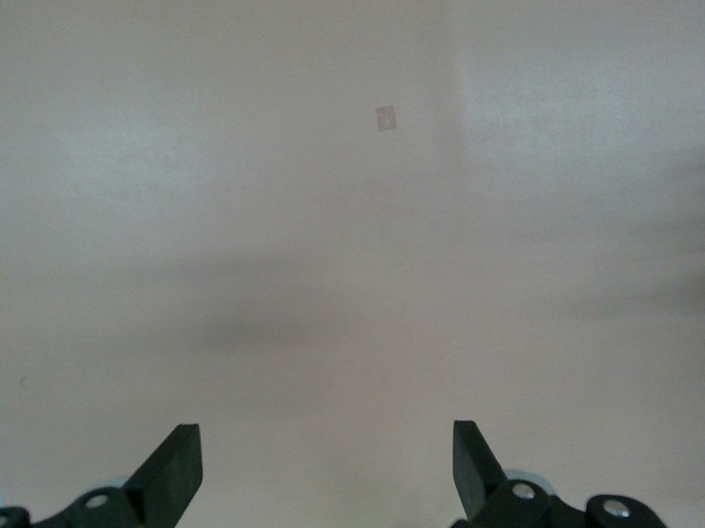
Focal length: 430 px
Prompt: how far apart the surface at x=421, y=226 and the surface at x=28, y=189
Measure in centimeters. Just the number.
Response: 56.0

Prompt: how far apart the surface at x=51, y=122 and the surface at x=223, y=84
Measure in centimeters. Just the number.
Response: 25.0

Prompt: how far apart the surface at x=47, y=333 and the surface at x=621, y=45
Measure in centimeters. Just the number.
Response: 88.9

